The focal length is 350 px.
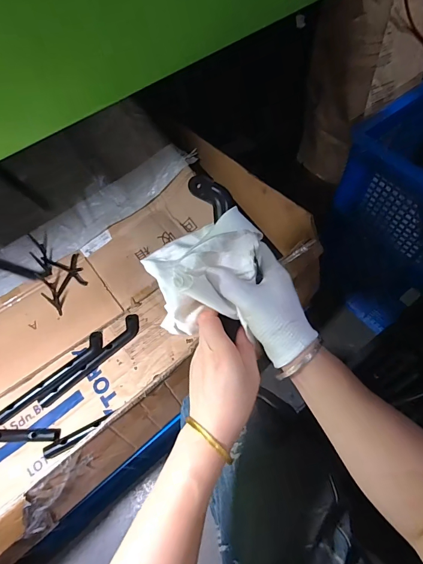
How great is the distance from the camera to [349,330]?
961 millimetres

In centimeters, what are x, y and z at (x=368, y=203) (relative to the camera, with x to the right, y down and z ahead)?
(32.6, -16.2, 71.6)

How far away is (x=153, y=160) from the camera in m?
0.848

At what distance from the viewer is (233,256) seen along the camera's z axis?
358 mm

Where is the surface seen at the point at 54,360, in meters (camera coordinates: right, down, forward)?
(-0.335, 0.166, 0.734)

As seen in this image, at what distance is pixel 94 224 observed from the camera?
84.3cm

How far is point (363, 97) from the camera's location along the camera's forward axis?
82.0 centimetres

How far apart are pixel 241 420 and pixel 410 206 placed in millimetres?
537

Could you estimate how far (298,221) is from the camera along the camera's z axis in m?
0.705

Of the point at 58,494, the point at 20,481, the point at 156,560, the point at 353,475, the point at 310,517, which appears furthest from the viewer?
the point at 20,481

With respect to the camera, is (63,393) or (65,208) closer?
(63,393)

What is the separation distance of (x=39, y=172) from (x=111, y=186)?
0.539 ft

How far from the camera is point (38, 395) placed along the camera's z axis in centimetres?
68.1

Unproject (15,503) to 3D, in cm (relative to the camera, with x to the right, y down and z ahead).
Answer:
(-27.5, 31.2, 48.5)

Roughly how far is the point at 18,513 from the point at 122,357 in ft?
0.994

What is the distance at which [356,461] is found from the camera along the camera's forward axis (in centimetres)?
34.5

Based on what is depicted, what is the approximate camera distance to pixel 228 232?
0.353 metres

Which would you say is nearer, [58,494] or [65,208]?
[58,494]

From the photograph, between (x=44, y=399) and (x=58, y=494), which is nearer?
(x=58, y=494)

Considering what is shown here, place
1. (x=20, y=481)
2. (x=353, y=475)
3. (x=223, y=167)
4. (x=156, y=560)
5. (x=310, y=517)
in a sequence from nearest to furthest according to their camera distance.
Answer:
(x=156, y=560)
(x=353, y=475)
(x=310, y=517)
(x=20, y=481)
(x=223, y=167)

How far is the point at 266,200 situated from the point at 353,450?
0.526m

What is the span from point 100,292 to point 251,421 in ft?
1.600

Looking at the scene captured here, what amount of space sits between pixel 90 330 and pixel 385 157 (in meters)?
0.682
